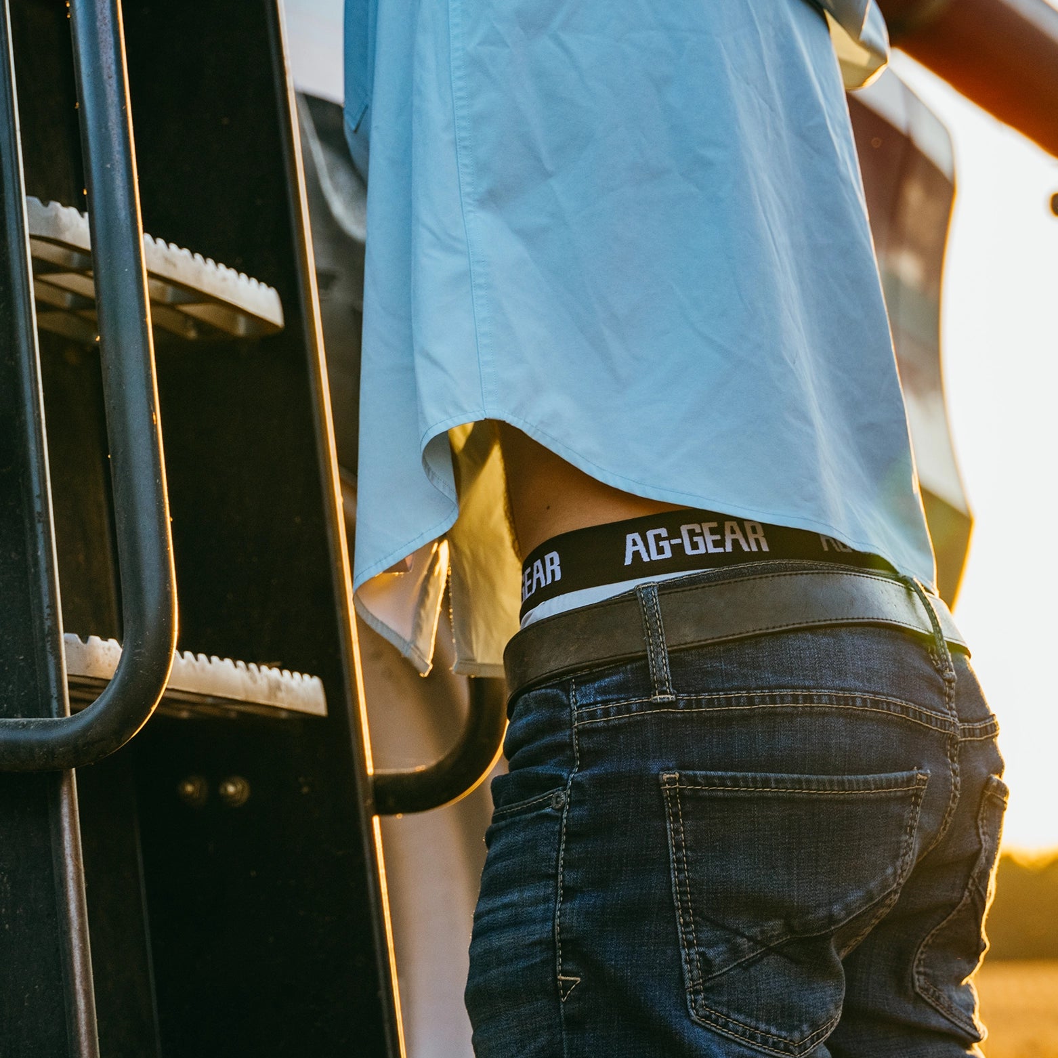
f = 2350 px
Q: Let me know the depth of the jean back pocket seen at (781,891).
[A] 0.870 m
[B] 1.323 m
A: B
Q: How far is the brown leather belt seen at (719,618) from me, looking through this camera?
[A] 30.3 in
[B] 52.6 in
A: B
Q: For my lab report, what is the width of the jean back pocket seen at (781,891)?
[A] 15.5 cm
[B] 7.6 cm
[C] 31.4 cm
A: A
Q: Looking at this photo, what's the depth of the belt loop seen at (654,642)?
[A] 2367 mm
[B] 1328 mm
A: B
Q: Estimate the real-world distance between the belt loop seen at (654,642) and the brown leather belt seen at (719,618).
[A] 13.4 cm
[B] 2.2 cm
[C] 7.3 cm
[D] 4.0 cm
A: D
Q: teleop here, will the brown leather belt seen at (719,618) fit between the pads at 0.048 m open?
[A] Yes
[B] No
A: A
